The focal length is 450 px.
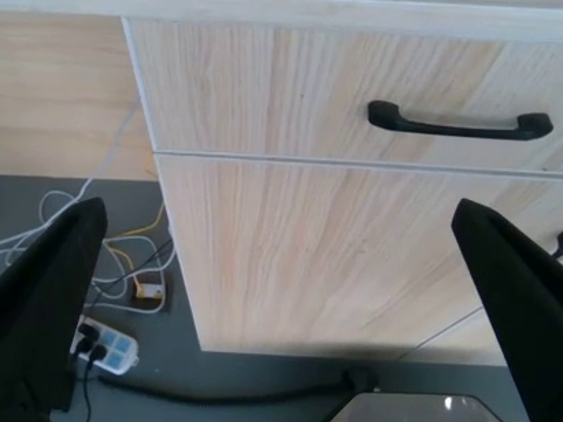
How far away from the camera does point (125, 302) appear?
1025 millimetres

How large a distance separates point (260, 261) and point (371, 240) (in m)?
0.135

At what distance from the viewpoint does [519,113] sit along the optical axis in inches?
13.22

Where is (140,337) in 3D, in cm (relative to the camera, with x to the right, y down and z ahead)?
(-31.5, 28.3, 99.8)

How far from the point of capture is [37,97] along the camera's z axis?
923 millimetres

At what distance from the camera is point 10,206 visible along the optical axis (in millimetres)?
1104

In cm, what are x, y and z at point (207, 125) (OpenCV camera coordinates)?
(-5.6, -6.4, 34.4)

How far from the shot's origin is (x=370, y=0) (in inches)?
10.13

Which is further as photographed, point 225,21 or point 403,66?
point 403,66

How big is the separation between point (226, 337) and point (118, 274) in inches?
13.57

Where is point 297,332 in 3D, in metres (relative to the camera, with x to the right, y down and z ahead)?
(0.029, 0.218, 0.823)

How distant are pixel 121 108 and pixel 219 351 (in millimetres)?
550

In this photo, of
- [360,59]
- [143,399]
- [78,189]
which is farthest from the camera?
[78,189]

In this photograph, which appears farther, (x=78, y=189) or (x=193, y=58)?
(x=78, y=189)

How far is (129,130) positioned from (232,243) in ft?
1.988

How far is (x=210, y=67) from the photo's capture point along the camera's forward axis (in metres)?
0.296

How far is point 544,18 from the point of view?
269 millimetres

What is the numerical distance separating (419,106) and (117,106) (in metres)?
0.768

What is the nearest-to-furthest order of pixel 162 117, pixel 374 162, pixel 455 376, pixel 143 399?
pixel 162 117
pixel 374 162
pixel 143 399
pixel 455 376

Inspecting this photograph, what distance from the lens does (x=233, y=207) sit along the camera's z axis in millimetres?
446

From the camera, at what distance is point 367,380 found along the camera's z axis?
1.011 meters

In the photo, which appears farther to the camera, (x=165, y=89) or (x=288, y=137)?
(x=288, y=137)

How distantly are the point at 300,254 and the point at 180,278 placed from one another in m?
0.606
